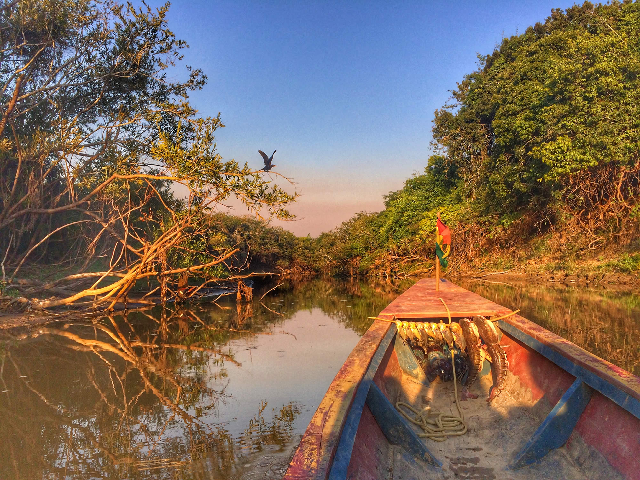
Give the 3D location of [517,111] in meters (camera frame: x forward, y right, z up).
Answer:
(15.55, 7.54, 4.92)

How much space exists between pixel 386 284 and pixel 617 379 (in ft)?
49.6

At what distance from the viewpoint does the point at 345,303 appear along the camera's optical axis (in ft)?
40.7

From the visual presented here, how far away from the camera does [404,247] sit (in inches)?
775

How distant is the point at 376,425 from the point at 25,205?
1372 centimetres

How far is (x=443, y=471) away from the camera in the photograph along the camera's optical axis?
2773 millimetres

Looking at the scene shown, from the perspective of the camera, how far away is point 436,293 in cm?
614

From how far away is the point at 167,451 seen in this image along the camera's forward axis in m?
3.44

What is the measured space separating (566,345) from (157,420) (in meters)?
3.84

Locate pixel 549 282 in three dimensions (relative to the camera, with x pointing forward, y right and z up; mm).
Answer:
(15180, 8552, -1569)

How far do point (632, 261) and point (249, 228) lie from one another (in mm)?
15643

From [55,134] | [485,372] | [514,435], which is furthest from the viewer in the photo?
[55,134]

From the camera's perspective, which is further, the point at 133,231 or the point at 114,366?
the point at 133,231

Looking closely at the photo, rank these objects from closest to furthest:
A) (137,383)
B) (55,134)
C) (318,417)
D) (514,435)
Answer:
(318,417), (514,435), (137,383), (55,134)

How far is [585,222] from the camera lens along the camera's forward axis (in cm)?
1622

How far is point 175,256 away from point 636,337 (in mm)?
10802

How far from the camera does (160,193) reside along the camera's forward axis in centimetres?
1485

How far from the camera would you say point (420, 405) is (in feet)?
12.6

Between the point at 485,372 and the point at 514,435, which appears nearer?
the point at 514,435

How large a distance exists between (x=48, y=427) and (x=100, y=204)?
12135 mm

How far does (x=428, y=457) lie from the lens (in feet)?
9.20

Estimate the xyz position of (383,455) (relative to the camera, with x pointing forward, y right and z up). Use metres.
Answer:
(2.70, 0.42, -1.43)
